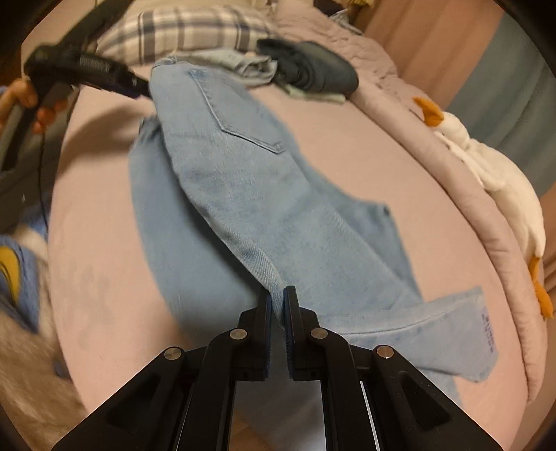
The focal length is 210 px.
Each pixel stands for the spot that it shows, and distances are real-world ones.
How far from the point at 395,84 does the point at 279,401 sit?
4.054 ft

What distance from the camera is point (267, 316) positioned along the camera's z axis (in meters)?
0.09

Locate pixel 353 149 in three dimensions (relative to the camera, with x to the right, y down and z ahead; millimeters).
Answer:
(125, -139, 315)

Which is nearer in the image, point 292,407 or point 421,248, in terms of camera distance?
point 292,407

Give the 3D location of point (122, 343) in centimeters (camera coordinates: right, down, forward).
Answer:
(-10.4, 7.4, 10.4)

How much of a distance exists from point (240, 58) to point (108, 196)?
34.2 cm

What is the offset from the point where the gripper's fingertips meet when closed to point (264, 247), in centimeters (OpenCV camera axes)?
(-0.9, -2.8, 1.5)

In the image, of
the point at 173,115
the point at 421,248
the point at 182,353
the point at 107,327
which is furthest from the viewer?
the point at 421,248

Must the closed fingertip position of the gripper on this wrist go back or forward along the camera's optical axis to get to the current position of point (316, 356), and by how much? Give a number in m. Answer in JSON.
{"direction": "back", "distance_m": 0.062}

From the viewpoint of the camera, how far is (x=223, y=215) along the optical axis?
143 mm

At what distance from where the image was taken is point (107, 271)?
12.7cm

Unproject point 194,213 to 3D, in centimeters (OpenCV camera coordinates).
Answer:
(-6.5, -1.7, 16.1)

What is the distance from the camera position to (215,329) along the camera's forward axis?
12.7 centimetres

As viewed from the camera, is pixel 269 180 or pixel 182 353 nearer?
pixel 182 353

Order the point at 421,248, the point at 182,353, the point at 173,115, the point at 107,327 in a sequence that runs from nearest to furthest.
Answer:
the point at 182,353 < the point at 107,327 < the point at 173,115 < the point at 421,248

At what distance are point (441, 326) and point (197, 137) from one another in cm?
30.8

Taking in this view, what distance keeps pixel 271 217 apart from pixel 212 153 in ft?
0.23

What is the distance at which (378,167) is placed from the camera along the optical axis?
31.0 centimetres

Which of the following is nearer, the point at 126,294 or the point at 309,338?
the point at 309,338

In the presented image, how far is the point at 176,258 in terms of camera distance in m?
0.15

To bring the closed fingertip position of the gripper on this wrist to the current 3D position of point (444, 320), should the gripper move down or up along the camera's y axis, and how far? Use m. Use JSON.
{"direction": "down", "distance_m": 0.060}

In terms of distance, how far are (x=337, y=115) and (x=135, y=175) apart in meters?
0.39

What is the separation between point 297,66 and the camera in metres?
0.35

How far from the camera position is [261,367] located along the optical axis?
0.205 feet

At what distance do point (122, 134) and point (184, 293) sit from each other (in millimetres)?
223

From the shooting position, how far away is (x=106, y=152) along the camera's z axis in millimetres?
179

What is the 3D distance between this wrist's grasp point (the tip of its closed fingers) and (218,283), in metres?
0.04
